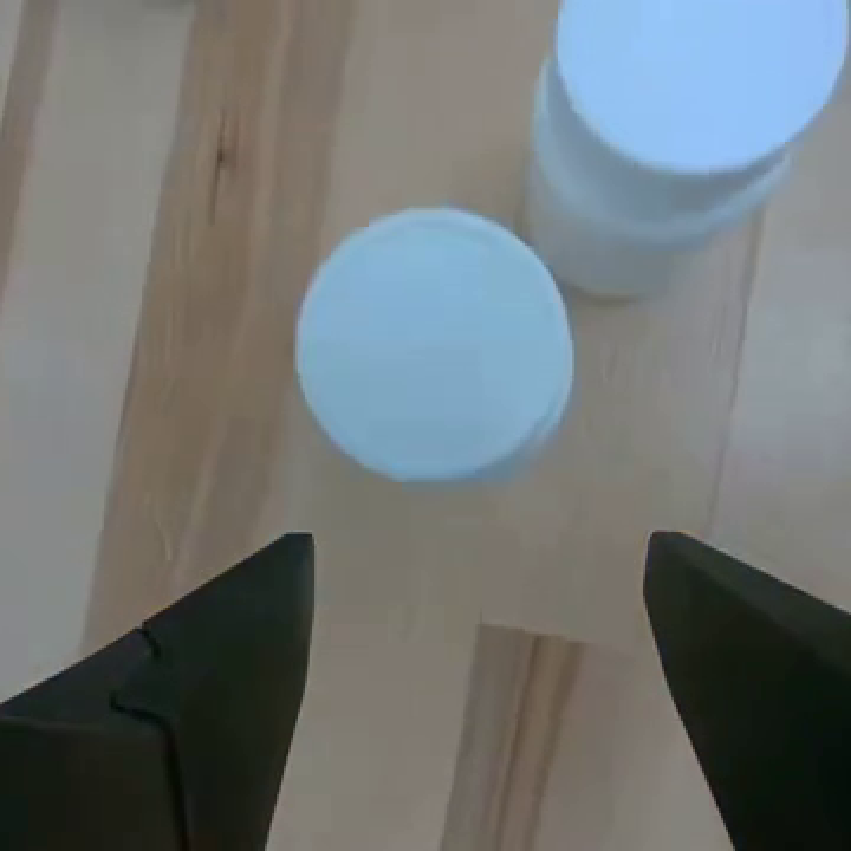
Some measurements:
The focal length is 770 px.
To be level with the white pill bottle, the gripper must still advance 11 mm.
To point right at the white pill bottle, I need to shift 25 mm to the right and 63 mm up.
